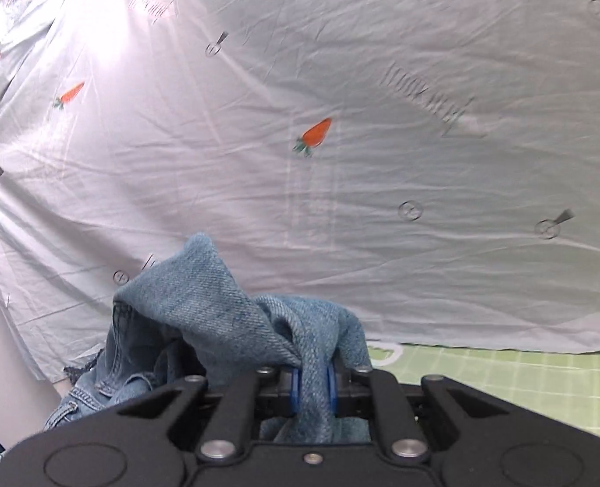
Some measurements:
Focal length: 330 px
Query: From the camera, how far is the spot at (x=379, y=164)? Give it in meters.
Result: That's 0.446 m.
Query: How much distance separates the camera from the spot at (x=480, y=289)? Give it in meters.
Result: Roughly 0.415 m.
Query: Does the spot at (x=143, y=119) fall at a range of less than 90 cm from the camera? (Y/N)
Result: Y.
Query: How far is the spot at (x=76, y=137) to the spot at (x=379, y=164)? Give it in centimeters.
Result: I get 53.7 cm.
